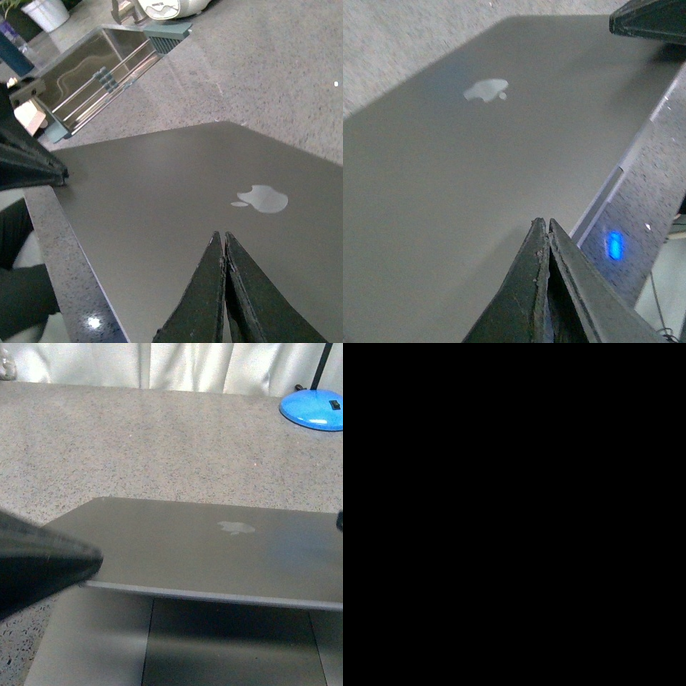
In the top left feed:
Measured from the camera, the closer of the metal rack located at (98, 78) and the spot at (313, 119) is the spot at (313, 119).
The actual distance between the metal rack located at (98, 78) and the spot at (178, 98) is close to 36.3 centimetres.
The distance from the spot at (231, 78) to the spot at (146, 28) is 42.0 centimetres.
